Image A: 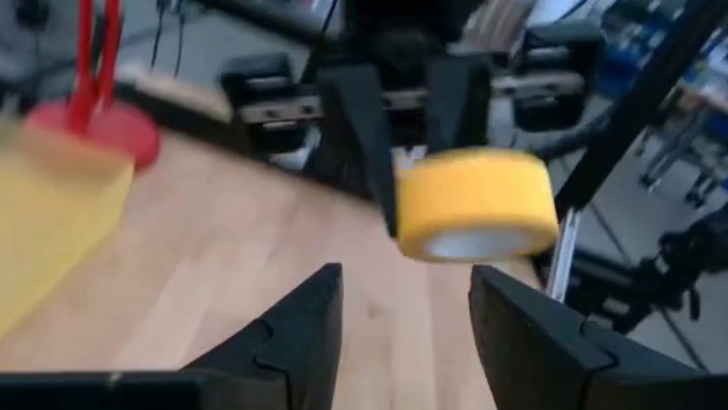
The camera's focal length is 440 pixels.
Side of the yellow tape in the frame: right.
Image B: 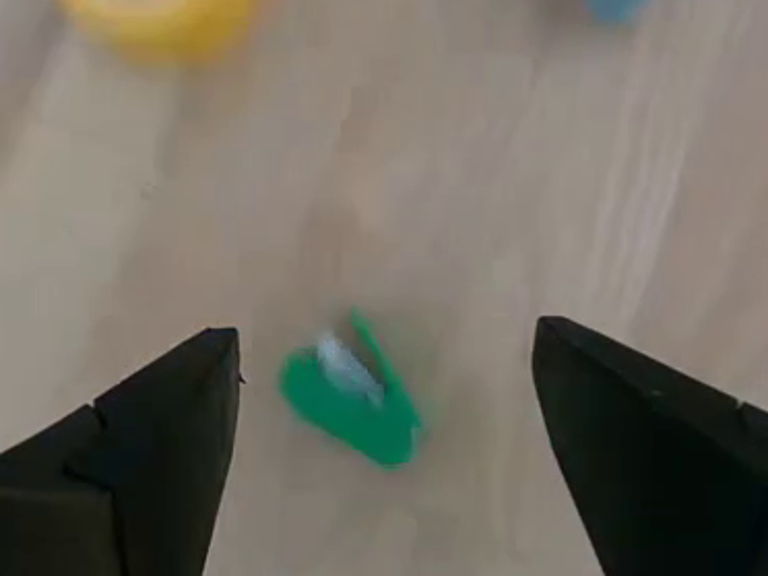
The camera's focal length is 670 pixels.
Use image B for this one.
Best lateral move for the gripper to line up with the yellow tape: left.
